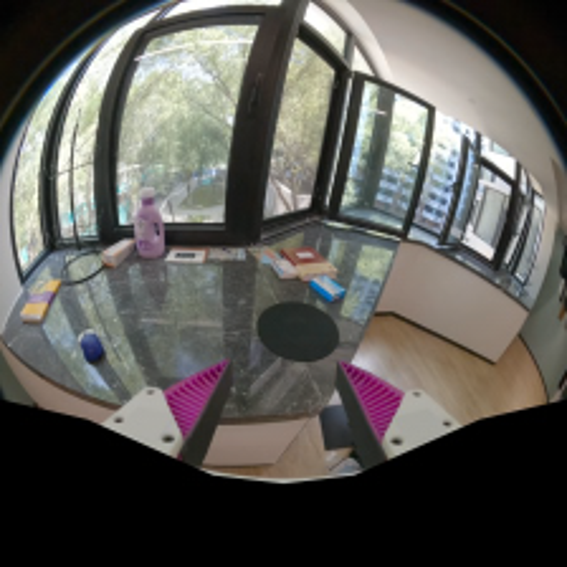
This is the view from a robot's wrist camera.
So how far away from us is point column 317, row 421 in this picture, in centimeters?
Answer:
113.6
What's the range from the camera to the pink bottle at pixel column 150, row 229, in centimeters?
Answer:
70.2
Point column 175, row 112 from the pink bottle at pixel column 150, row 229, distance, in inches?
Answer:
19.3
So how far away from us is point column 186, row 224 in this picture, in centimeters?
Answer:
85.8
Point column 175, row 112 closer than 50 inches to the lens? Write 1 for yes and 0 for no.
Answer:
1
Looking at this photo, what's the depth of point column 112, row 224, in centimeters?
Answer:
73.6
